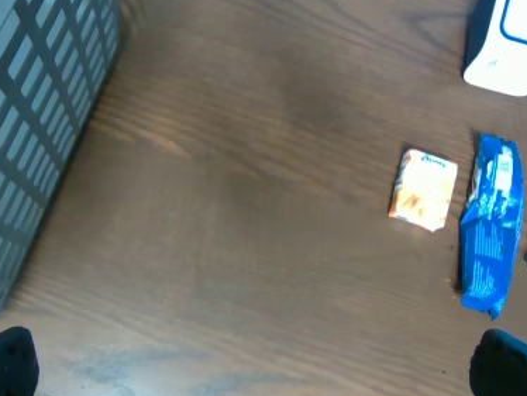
The maximum extent of the blue packet at (493, 214) is roughly 19 centimetres.
A straight line from the blue packet at (493, 214) to the white barcode scanner at (522, 17) would be 21 centimetres long.
